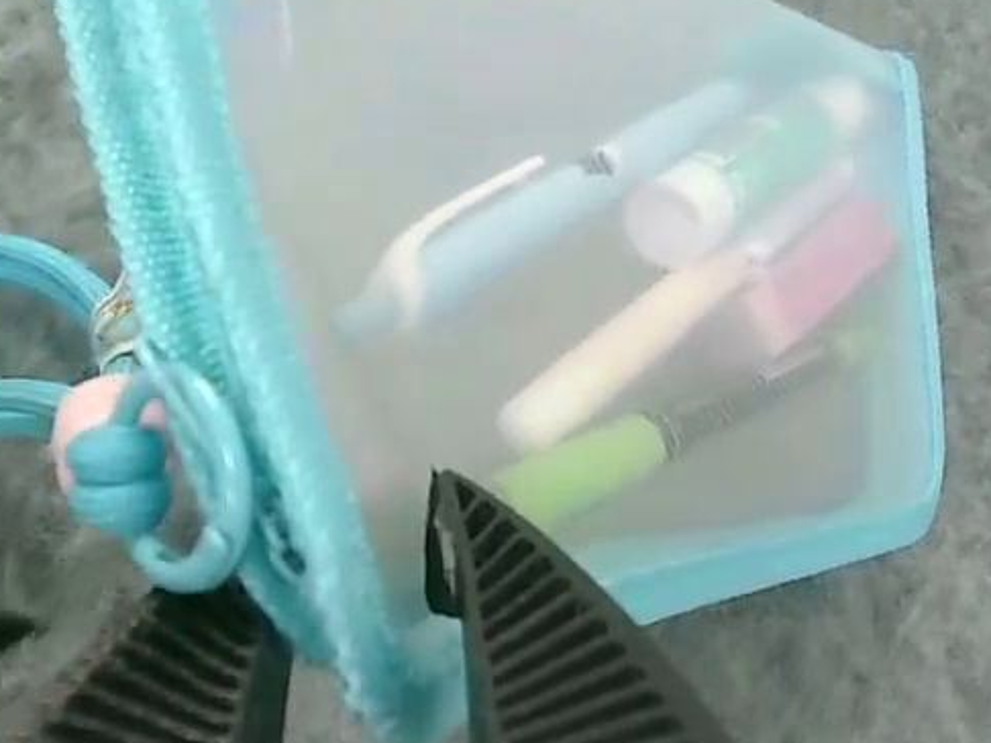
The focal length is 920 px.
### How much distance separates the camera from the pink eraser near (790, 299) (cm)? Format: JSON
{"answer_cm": 23.8}

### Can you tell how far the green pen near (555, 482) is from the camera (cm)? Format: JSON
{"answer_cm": 20.3}

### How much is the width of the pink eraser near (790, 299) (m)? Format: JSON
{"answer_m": 0.019}

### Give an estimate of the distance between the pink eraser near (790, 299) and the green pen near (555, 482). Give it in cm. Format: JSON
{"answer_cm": 8.5}

